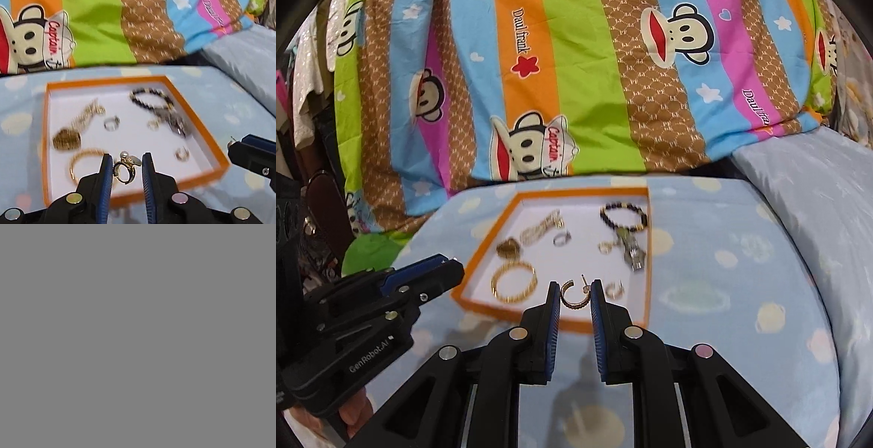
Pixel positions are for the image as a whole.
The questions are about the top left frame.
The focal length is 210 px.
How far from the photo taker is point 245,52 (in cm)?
51.8

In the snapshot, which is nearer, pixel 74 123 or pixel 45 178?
pixel 45 178

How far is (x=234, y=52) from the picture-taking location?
49.6cm

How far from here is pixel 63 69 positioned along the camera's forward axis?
1.435 ft

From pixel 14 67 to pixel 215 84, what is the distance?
17.78 inches

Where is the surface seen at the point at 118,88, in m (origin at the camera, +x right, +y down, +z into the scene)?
(-0.033, -0.040, 0.349)

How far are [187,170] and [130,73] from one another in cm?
23.5

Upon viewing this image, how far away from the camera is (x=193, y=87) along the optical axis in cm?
40.1

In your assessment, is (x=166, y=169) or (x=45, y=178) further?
(x=166, y=169)

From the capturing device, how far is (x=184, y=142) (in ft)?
0.94

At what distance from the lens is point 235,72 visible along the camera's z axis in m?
0.44

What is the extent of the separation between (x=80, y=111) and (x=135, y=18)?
31.9 centimetres

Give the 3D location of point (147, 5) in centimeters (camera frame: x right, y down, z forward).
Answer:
(2.8, -28.4, 49.5)

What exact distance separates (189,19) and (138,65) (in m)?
0.22

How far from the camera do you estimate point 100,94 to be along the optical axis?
0.34 metres

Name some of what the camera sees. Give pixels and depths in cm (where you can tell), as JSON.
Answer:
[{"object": "pearl", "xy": [124, 171]}, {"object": "orange-rimmed white tray", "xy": [212, 152], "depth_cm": 25.2}, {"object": "chain", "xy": [83, 117]}]

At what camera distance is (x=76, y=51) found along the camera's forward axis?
45.8 centimetres

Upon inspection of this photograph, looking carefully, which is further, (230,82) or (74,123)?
(230,82)
